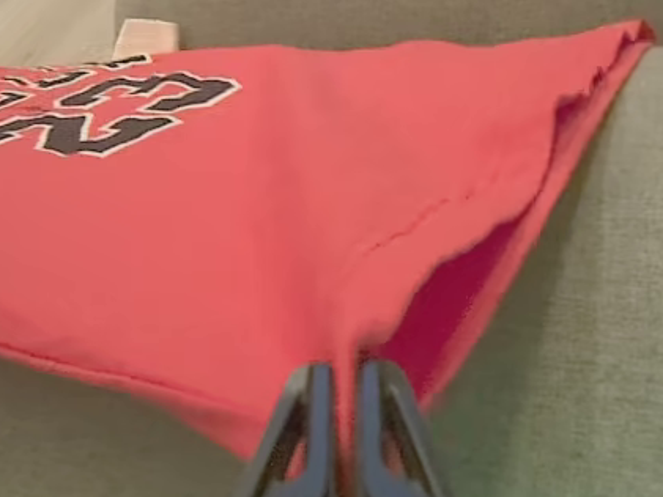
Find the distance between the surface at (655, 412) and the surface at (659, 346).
18 millimeters
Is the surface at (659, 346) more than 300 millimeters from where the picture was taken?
No
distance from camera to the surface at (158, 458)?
183 millimeters
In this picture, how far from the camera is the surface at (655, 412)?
166 millimeters
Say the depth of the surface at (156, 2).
532 millimeters
